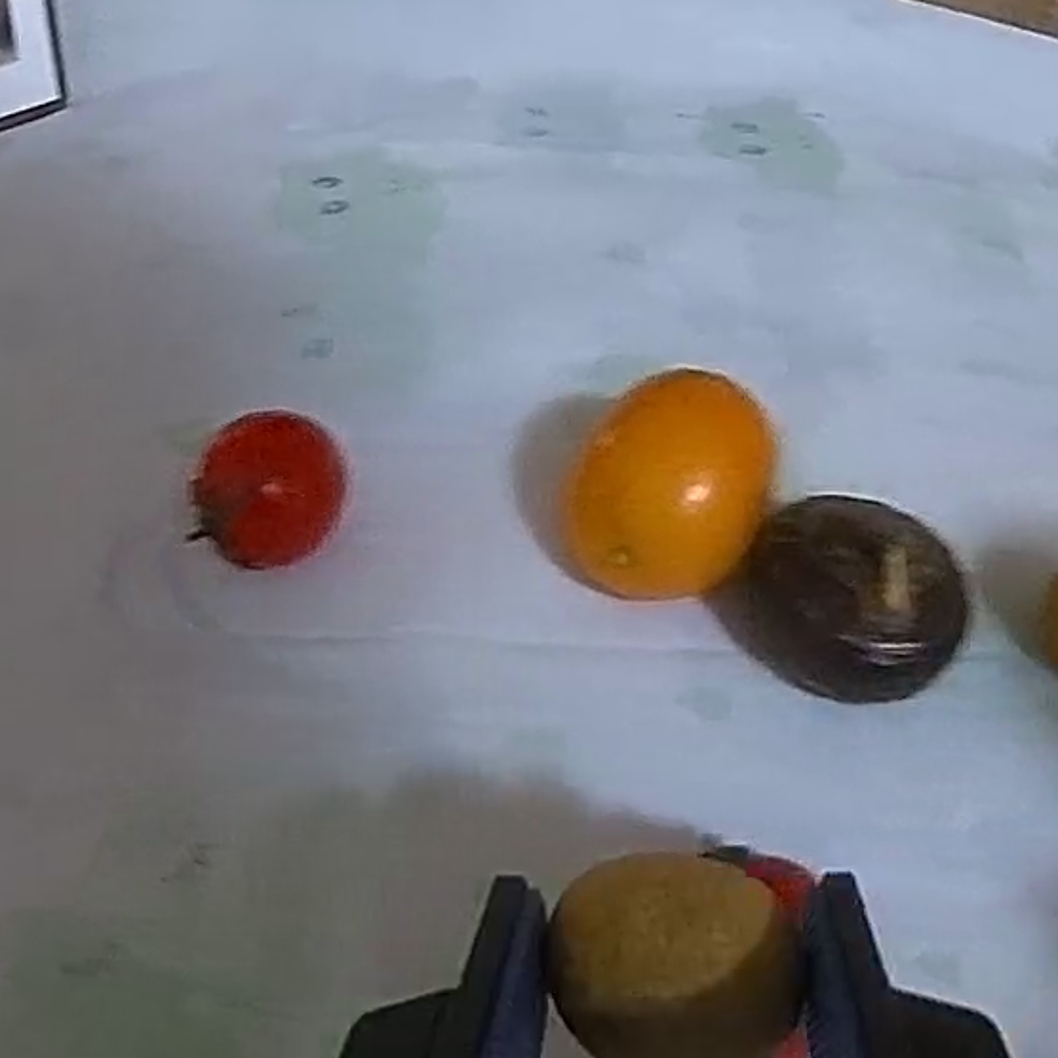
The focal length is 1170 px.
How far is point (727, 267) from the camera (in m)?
0.294
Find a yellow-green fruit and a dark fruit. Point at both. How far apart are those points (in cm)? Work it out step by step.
Yellow-green fruit: at (668, 956), depth: about 11.2 cm
Dark fruit: at (849, 596), depth: about 19.3 cm
Gap in the image plane: about 4.7 cm
Depth gap = 19.3 - 11.2 = 8.1 cm
Total distance = sqrt(gap in the image plane^2 + depth gap^2) = sqrt(4.7^2 + 8.1^2) = 9.4 cm
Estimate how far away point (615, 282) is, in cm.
28.1
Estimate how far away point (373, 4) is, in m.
0.350
